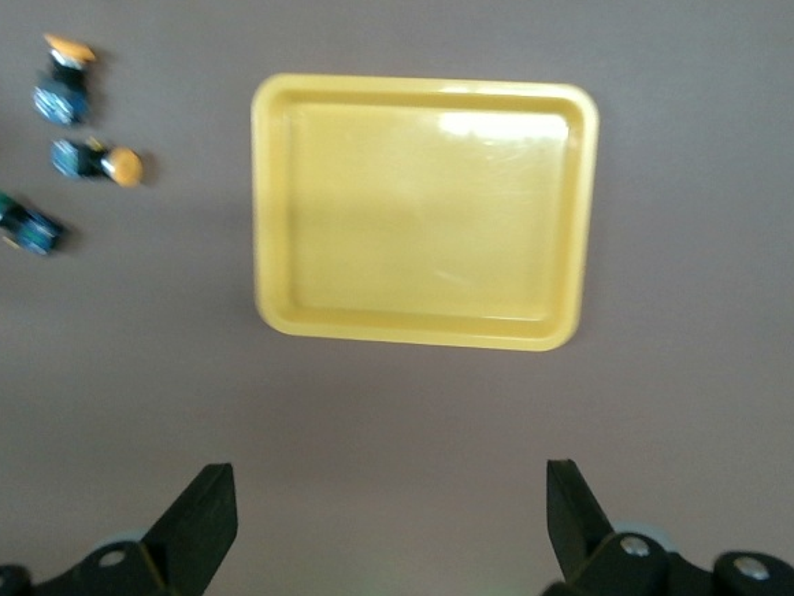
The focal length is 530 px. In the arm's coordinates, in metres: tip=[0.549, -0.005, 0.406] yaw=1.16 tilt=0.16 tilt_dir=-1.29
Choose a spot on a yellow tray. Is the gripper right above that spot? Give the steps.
Yellow tray: pixel (423, 333)
Spot straight below the gripper: (459, 250)
Gap right in the picture ≈ -0.036 m
Gap up in the picture ≈ -0.083 m
Picture right, in the arm's axes = (cos(yaw), sin(yaw)) = (cos(1.16), sin(1.16)) = (0.399, 0.917)
Picture up, in the arm's axes = (-sin(yaw), cos(yaw)) = (-0.917, 0.399)
Move = gap right · picture right + gap up · picture up = -0.036 · (0.399, 0.917) + (-0.083) · (-0.917, 0.399) = (0.062, -0.066) m
Target = tip + move = (0.549, -0.005) + (0.062, -0.066) = (0.611, -0.071) m
Length of the move = √(0.062² + (-0.066)²) = 0.091 m
Lined up (within 0.02 m)? 0.091 ≥ 0.02, so no
